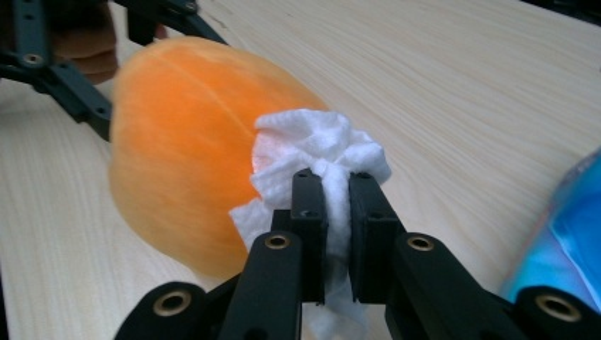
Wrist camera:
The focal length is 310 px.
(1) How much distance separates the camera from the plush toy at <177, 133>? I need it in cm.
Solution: 12.1
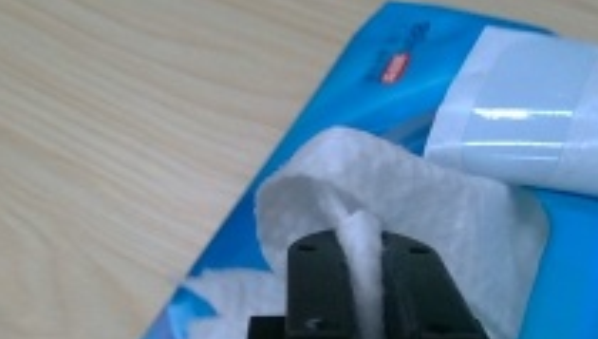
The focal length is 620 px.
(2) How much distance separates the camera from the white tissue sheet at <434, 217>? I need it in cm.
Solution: 12.0
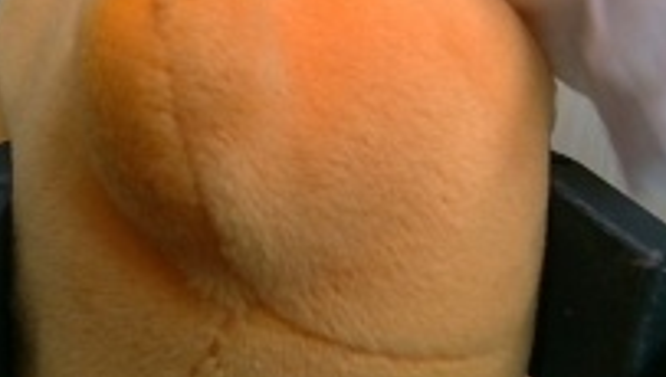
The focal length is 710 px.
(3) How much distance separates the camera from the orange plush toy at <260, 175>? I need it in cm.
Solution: 6.2
